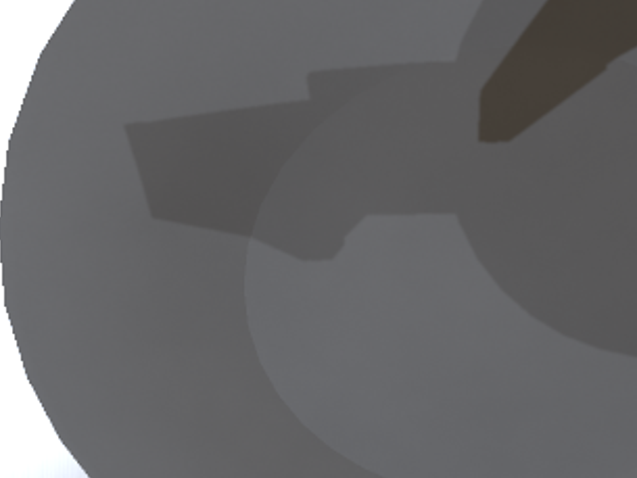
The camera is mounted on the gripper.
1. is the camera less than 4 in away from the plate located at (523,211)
No.
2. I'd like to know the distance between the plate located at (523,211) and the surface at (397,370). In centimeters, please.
5.3 cm.
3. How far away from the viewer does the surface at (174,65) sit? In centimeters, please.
16.6 cm.
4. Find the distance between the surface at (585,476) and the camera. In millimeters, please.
220 mm.
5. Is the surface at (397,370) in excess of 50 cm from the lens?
No.
